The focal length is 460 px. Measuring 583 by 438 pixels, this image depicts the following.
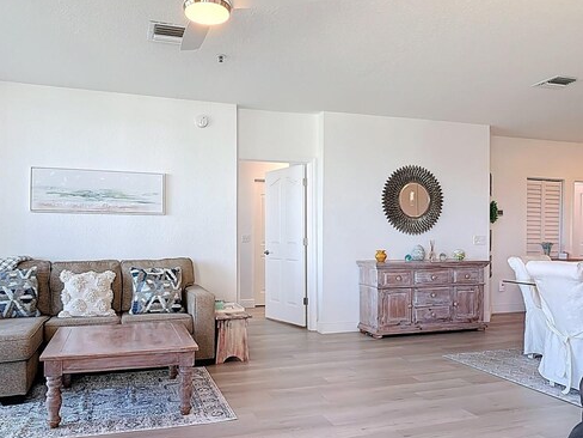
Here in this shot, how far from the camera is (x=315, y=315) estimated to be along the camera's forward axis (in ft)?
19.4

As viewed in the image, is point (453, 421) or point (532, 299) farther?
point (532, 299)

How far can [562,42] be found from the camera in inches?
145

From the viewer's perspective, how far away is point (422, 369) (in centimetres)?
424

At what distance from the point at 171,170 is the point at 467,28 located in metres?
3.28

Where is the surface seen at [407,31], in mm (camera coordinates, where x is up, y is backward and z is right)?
(1368, -3482, 851)

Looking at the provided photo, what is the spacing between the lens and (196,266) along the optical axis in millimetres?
5274

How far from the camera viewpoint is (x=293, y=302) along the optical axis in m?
6.17

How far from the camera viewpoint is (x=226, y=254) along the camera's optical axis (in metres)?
5.39

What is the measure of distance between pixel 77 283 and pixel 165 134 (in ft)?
6.30

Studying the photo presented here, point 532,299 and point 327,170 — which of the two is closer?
point 532,299

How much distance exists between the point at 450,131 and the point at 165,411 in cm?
516

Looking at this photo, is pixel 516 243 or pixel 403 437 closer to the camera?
pixel 403 437

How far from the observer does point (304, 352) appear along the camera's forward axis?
479 centimetres

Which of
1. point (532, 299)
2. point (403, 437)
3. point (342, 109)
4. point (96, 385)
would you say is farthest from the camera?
point (342, 109)

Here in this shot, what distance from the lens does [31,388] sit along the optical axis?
3.52 metres

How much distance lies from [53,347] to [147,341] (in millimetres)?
592

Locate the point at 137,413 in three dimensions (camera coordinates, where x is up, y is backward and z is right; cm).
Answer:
(-133, -312, -106)

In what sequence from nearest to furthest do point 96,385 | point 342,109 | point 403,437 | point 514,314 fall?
point 403,437 → point 96,385 → point 342,109 → point 514,314

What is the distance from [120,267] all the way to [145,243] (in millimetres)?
520

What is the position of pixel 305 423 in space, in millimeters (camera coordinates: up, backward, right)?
(-1328, -2989, 88)

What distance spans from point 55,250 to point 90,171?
90 centimetres

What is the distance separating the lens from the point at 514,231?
7420 millimetres
